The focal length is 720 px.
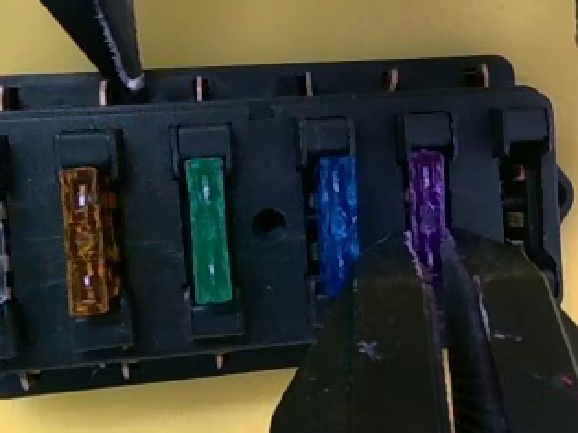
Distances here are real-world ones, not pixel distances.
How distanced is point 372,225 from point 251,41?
0.043 metres

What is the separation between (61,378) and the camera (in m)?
0.119

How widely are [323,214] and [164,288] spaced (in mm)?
24

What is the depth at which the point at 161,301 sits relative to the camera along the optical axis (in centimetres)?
10.3

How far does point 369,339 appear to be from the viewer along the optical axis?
71mm

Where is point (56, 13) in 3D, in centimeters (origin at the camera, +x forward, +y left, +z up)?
(10.4, 3.3, 2.9)

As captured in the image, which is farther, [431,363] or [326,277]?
[326,277]

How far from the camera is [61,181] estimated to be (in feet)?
0.326

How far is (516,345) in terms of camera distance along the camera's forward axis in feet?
0.221

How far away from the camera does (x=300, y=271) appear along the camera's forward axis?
0.103 metres

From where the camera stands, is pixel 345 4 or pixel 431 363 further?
pixel 345 4

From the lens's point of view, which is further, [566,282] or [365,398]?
[566,282]

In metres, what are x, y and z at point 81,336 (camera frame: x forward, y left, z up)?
(0.101, 0.028, -0.016)

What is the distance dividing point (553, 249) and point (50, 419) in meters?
0.088

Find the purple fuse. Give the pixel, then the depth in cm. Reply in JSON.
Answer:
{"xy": [426, 194], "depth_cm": 10.3}

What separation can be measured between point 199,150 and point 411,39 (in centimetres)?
5.0

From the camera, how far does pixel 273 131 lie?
10.3 centimetres

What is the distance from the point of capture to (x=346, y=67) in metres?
0.121
